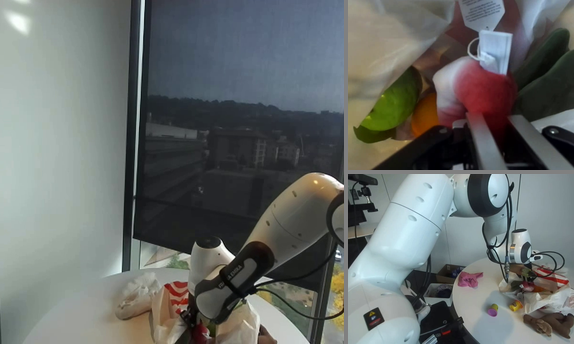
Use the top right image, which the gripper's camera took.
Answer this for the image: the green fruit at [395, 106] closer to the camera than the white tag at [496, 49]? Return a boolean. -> False
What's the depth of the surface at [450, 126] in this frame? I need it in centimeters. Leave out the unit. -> 15.2
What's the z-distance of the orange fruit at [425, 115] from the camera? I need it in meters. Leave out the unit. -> 0.218
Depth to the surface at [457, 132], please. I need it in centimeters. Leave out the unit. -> 12.4
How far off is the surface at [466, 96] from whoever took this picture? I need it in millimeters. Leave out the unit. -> 133
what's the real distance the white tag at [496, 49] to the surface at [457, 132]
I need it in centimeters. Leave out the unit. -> 5.4
